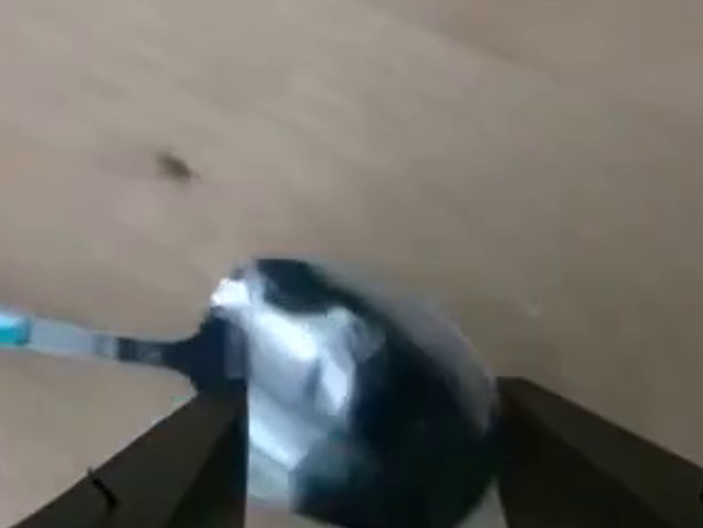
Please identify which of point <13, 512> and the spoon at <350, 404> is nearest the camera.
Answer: spoon at <350, 404>
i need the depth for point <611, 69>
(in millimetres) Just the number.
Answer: 100
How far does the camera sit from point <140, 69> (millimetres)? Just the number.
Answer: 125
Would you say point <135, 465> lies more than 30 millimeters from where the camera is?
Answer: yes
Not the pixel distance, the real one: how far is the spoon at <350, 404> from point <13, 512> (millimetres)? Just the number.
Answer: 76
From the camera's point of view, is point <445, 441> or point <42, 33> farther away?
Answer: point <42, 33>
